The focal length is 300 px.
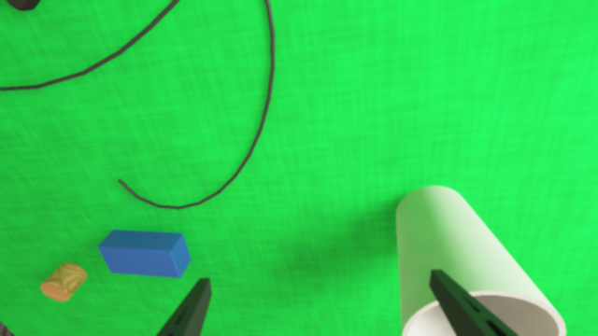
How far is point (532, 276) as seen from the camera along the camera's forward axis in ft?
0.933

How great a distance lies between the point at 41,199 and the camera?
314mm

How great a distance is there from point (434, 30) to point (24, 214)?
429mm

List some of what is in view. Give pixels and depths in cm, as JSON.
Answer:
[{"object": "cup", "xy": [468, 260], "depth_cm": 16.8}, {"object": "block", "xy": [146, 253], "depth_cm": 29.5}, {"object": "cylinder", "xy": [64, 281], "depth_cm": 34.3}]

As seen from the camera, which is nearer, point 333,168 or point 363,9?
point 363,9

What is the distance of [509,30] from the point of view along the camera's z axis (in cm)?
18.7

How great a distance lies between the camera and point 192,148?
0.260 m

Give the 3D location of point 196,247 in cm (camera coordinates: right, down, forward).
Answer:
(-10.8, 8.5, 32.2)

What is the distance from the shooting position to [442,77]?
0.673 feet

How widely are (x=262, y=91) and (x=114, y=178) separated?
0.567ft

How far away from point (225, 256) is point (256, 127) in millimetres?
156

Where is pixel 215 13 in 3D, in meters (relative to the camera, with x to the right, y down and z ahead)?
(-0.056, -0.103, 0.203)

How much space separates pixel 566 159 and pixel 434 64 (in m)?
0.126

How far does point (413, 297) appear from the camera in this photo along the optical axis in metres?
0.173

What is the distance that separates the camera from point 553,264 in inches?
10.79

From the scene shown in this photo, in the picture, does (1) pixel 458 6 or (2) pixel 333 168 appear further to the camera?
(2) pixel 333 168

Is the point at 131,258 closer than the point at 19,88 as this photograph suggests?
No

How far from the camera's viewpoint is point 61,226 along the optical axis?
33.1 cm
